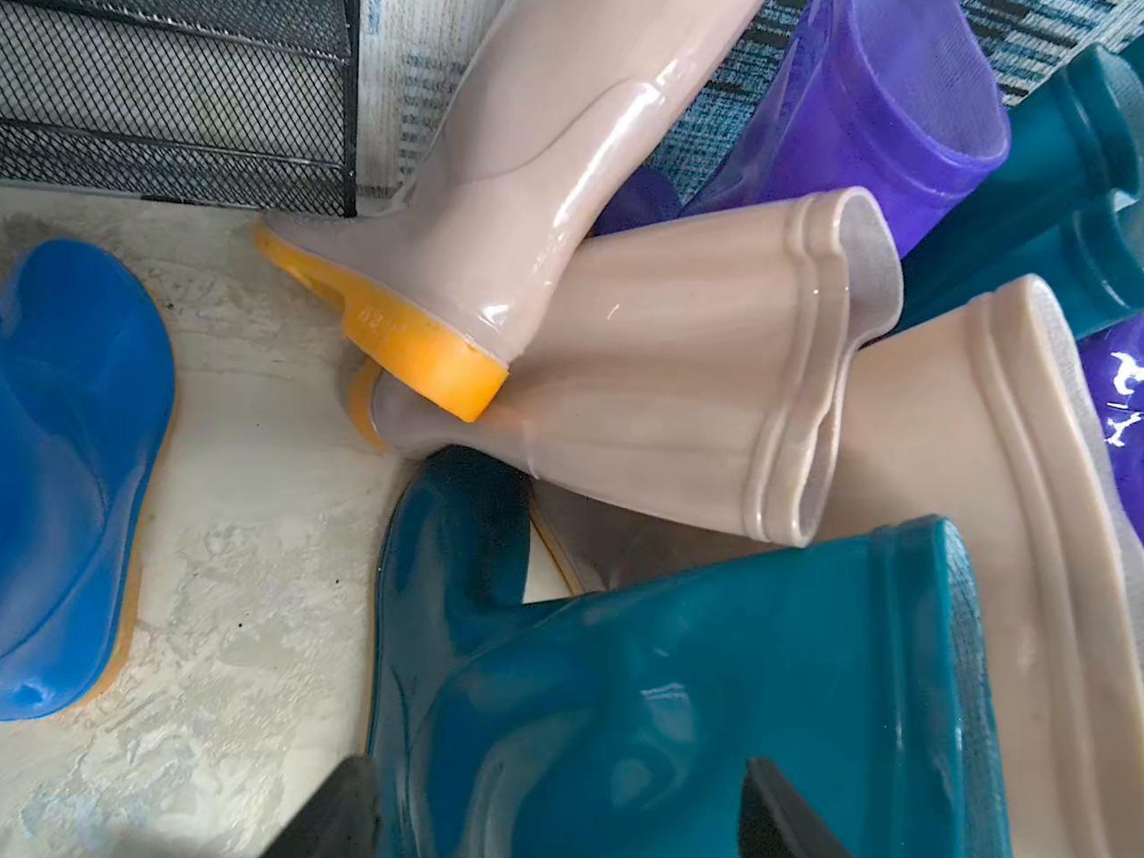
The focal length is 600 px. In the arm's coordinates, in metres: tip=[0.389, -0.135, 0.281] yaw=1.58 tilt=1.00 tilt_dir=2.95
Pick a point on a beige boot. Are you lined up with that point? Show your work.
Beige boot: pixel (623, 17)
Going straight down, the gripper lands at: (440, 793)
Offset right in the picture ~ 0.031 m
Offset up in the picture ~ 0.259 m
Picture right, in the arm's axes = (cos(yaw), sin(yaw)) = (cos(1.58), sin(1.58)) = (-0.009, 1.000)
Picture up, in the arm's axes = (-sin(yaw), cos(yaw)) = (-1.000, -0.009)
Move = offset right * picture right + offset up * picture up = 0.031 * (-0.009, 1.000) + 0.259 * (-1.000, -0.009) = (-0.259, 0.029) m
New position = tip + move = (0.389, -0.135) + (-0.259, 0.029) = (0.130, -0.106) m
Distance to move = sqrt((-0.259)**2 + 0.029**2) = 0.261 m
Lined up (within 0.02 m)? 0.261 >= 0.02, so no
